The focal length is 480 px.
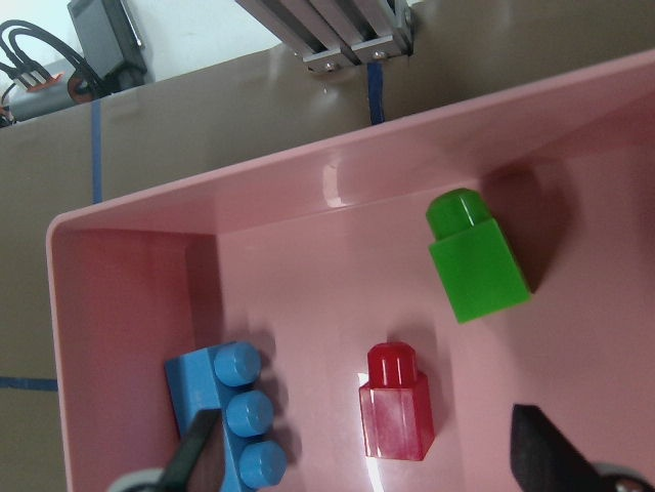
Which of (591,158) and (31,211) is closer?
(591,158)

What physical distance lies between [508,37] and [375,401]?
215 mm

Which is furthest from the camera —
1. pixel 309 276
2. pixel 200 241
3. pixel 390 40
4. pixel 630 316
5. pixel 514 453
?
pixel 200 241

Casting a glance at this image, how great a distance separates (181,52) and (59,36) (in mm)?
164

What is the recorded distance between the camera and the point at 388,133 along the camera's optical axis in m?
0.19

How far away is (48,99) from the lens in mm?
494

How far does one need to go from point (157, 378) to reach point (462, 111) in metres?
0.26

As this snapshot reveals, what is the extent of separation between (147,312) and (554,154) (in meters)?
0.26

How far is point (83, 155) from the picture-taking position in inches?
15.94

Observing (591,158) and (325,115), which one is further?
(325,115)

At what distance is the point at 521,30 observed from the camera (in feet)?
0.87

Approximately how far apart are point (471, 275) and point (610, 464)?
130 millimetres

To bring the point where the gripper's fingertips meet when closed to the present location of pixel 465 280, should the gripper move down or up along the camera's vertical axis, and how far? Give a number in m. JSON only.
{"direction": "up", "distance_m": 0.043}

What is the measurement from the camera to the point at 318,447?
30.5cm

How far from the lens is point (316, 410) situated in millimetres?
306

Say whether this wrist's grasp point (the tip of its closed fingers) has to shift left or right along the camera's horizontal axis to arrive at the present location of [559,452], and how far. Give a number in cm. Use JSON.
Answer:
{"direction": "right", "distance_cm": 4.4}

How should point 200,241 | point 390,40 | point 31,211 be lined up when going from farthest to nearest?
1. point 31,211
2. point 200,241
3. point 390,40

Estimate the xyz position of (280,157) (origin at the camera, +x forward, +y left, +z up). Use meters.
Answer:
(0.202, 0.021, 0.038)

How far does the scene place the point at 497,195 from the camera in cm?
26.4

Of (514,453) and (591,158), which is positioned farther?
(591,158)

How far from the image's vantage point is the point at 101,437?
27.6 cm

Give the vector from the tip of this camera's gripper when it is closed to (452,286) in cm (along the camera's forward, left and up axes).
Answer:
(4.9, -4.2, 4.0)

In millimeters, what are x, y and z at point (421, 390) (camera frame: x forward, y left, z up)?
(261, -50, -79)

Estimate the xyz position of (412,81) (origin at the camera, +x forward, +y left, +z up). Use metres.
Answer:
(0.289, -0.051, 0.100)

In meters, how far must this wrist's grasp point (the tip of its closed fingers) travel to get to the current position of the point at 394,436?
0.10

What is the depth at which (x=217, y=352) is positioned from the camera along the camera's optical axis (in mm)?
310

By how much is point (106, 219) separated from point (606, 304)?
0.27m
